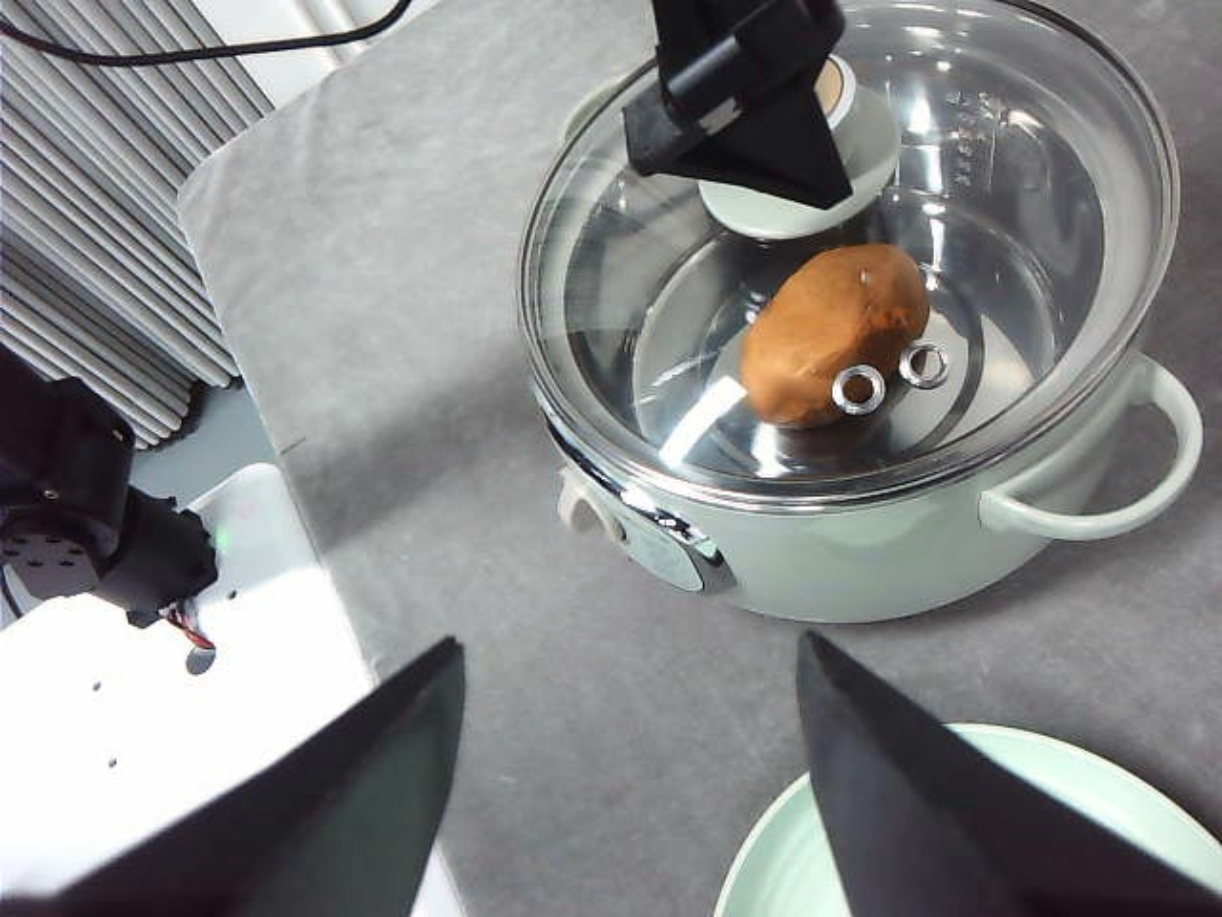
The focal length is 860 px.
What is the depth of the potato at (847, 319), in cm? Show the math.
Actual size ~ 8.9 cm
Edges: (755, 412), (909, 258)
Size in the image = sqrt((909 - 755)**2 + (412 - 258)**2) = 218 px
Depth = focal length * actual size / size in the image = 860 * 8.9 / 218 = 35.1 cm
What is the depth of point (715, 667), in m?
0.40
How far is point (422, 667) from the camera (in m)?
0.11
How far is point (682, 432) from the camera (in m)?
0.42
